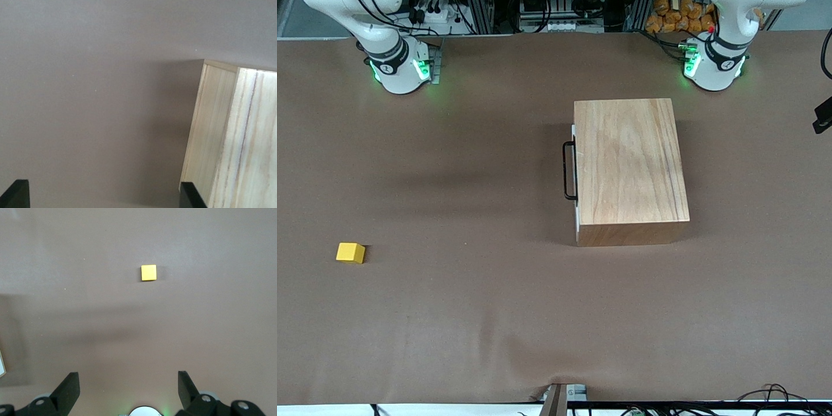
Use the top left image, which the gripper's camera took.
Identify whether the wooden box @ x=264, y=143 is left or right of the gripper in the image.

right

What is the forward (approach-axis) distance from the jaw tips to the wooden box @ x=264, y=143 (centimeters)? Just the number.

26.2

